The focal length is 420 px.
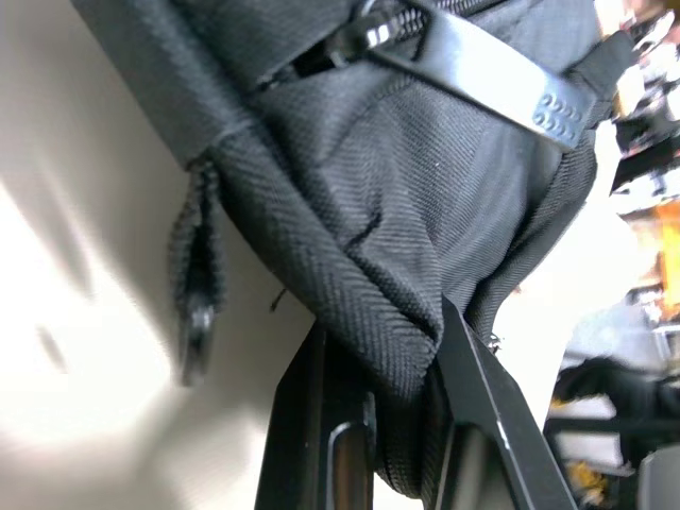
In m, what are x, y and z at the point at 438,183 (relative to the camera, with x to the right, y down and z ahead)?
(0.021, -0.014, 0.088)

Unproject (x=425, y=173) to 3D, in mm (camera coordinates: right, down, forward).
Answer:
(17, -16, 84)

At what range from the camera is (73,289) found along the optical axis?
0.236 ft

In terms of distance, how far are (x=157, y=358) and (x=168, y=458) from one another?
2.0 cm

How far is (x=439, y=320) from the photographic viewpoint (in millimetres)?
66

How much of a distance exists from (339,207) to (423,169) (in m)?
0.028

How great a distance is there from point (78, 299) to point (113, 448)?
2.8 centimetres

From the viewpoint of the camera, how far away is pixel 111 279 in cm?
7.5

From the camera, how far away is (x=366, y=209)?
0.219 ft

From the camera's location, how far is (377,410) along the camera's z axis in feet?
0.209

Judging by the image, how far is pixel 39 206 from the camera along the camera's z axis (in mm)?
69

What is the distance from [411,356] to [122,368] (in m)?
0.053

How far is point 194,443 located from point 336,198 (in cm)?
5.7

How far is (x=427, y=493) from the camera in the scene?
0.066 meters

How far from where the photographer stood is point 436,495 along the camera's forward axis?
6.3 cm

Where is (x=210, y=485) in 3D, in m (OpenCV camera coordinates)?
(-0.026, 0.047, 0.083)

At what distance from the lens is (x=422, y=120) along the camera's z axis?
0.258 feet

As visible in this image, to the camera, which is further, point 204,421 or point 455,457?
point 204,421

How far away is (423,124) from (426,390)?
48mm
